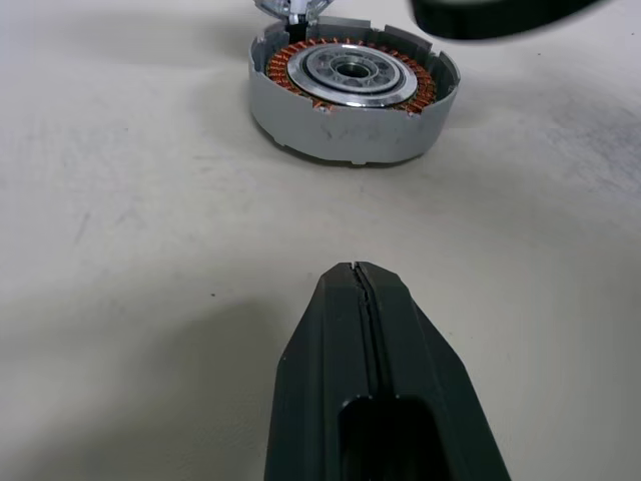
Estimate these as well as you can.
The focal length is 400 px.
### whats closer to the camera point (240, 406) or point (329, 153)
Pretty sure it's point (240, 406).

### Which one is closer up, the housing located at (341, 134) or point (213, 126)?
The housing located at (341, 134), I think.

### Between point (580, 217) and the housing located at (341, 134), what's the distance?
Roughly 107mm.

